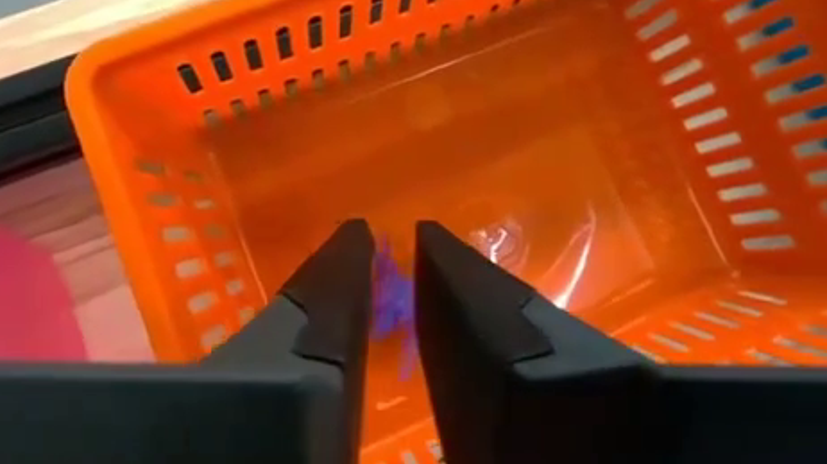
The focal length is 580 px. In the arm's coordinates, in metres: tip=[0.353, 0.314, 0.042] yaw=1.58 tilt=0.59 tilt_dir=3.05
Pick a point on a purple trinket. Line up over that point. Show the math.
Purple trinket: pixel (387, 305)
Spot straight below the gripper: (373, 261)
Offset right in the image ~ 0.003 m
Offset up in the image ~ -0.011 m
Image right, in the arm's axes = (cos(yaw), sin(yaw)) = (cos(1.58), sin(1.58)) = (-0.009, 1.000)
Image up, in the arm's axes = (-sin(yaw), cos(yaw)) = (-1.000, -0.009)
Move = offset right * image right + offset up * image up = 0.003 * (-0.009, 1.000) + (-0.011) * (-1.000, -0.009) = (0.011, 0.003) m
New position = tip + move = (0.353, 0.314) + (0.011, 0.003) = (0.364, 0.317) m
Length of the move = sqrt(0.011**2 + 0.003**2) = 0.011 m
Lined up already (within 0.02 m)? 0.011 < 0.02, so yes
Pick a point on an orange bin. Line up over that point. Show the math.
Orange bin: pixel (699, 163)
Spot straight below the gripper: (373, 261)
Offset right in the image ~ 0.089 m
Offset up in the image ~ 0.025 m
Image right, in the arm's axes = (cos(yaw), sin(yaw)) = (cos(1.58), sin(1.58)) = (-0.009, 1.000)
Image up, in the arm's axes = (-sin(yaw), cos(yaw)) = (-1.000, -0.009)
Move = offset right * image right + offset up * image up = 0.089 * (-0.009, 1.000) + 0.025 * (-1.000, -0.009) = (-0.026, 0.089) m
New position = tip + move = (0.353, 0.314) + (-0.026, 0.089) = (0.327, 0.403) m
Length of the move = sqrt((-0.026)**2 + 0.089**2) = 0.093 m
Lined up already (within 0.02 m)? 0.093 >= 0.02, so no
